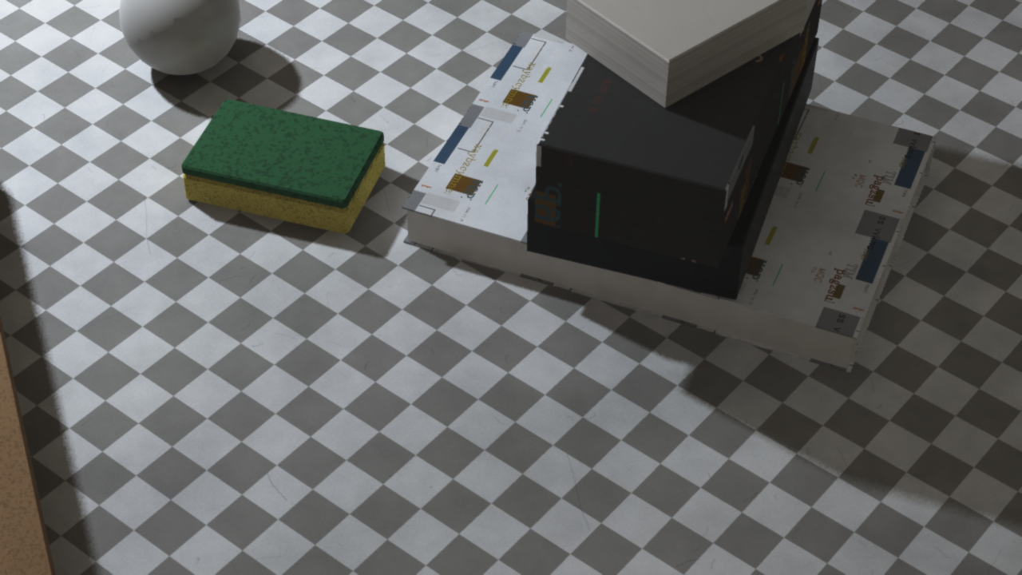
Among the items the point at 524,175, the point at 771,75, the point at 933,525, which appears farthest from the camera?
the point at 524,175

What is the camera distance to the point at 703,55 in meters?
0.901

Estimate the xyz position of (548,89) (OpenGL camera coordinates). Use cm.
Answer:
(2.1, 10.7, -104.9)

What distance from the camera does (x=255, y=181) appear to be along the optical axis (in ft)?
3.257

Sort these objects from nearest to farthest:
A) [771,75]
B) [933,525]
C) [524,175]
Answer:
[933,525] → [771,75] → [524,175]

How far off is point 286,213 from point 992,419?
0.367 metres

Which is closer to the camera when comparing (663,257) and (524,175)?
(663,257)

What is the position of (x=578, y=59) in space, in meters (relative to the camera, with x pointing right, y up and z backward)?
(0.037, 0.126, -1.068)

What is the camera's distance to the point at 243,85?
1.088 meters

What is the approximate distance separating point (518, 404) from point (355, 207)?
0.502 feet

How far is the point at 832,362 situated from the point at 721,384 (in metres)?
0.056

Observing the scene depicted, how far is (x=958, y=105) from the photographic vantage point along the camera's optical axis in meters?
1.082

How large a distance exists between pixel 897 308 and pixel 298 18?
1.298 ft

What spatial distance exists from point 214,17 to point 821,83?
340mm

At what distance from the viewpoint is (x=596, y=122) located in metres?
0.897

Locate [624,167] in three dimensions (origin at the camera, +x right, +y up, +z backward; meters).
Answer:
(0.051, 0.054, -0.876)

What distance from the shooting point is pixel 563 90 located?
104.9 centimetres

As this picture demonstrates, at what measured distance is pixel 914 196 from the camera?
1.022 metres

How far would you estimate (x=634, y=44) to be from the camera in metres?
0.899

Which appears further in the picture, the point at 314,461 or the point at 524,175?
the point at 524,175

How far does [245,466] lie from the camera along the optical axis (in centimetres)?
88.8

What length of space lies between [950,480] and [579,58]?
1.067 ft
